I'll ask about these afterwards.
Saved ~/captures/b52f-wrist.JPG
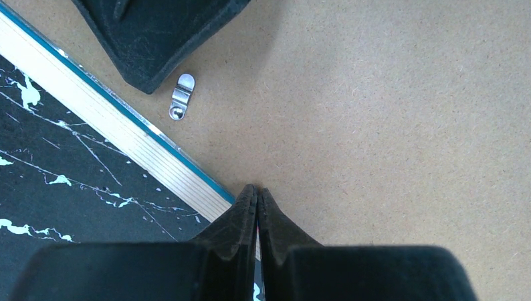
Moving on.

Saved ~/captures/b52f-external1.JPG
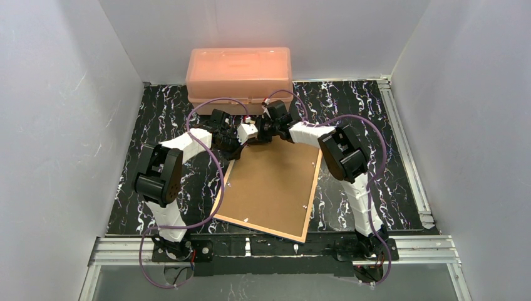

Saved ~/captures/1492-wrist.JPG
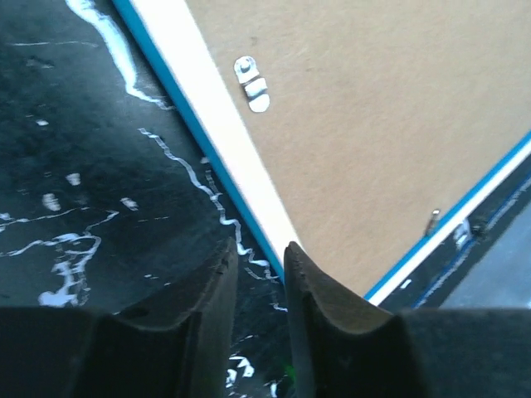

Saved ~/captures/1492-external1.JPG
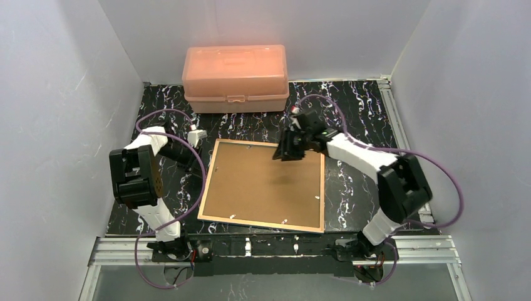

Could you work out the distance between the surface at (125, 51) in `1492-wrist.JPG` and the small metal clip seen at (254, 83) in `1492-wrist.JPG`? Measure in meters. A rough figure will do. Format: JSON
{"estimate_m": 0.05}
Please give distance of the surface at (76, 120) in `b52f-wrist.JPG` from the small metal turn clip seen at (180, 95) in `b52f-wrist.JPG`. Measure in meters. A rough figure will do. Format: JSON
{"estimate_m": 0.06}
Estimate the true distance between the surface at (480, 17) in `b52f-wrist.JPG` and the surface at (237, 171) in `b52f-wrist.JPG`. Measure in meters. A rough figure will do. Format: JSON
{"estimate_m": 0.14}
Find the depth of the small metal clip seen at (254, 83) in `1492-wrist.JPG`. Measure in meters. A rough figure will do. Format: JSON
{"estimate_m": 0.15}
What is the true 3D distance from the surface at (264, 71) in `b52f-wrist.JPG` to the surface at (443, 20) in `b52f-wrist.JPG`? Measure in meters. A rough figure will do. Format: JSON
{"estimate_m": 0.09}
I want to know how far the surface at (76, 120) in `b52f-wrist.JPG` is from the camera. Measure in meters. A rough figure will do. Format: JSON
{"estimate_m": 0.15}
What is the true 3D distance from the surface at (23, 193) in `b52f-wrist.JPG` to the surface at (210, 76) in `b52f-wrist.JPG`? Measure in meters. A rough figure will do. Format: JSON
{"estimate_m": 0.12}
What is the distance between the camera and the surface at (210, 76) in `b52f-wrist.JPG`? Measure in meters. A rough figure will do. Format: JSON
{"estimate_m": 0.14}
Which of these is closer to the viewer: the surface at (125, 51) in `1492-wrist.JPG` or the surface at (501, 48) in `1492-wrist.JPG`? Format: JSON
{"estimate": "surface at (125, 51) in `1492-wrist.JPG`"}
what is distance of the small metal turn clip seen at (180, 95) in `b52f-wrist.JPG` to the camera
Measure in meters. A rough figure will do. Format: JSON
{"estimate_m": 0.14}
